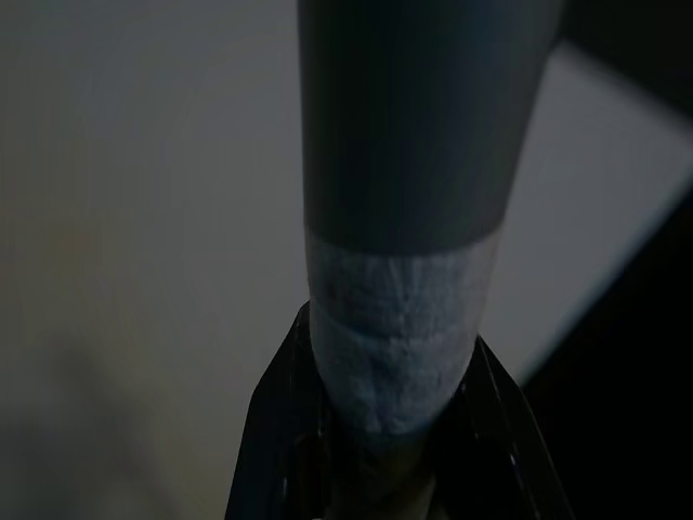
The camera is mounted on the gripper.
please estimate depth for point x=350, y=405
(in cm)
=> approx. 6.3 cm
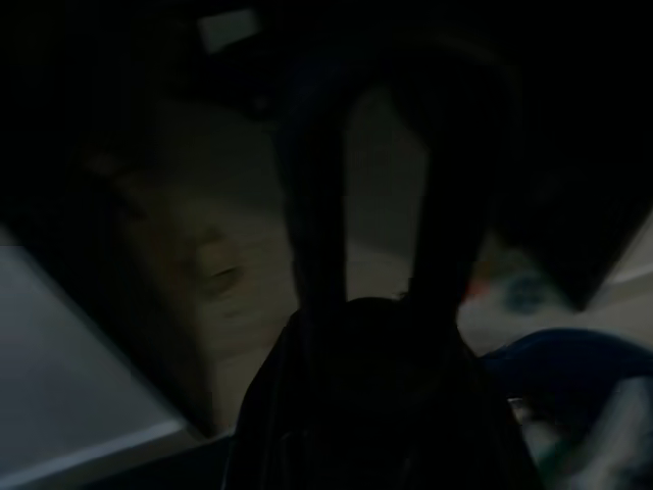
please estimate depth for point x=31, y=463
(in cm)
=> approx. 60.6 cm
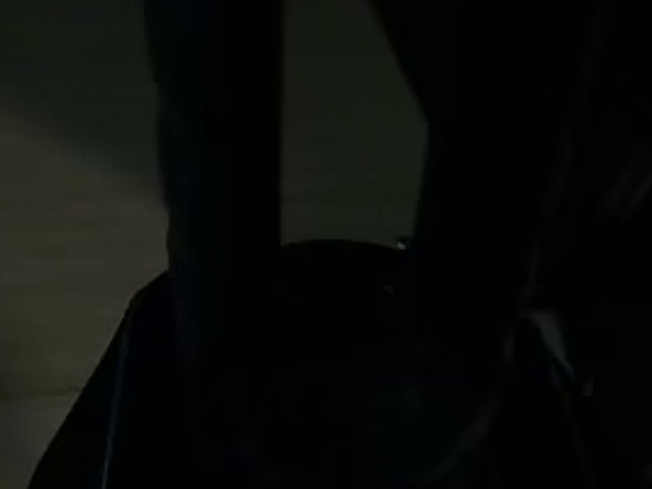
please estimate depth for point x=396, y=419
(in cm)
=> approx. 6.9 cm
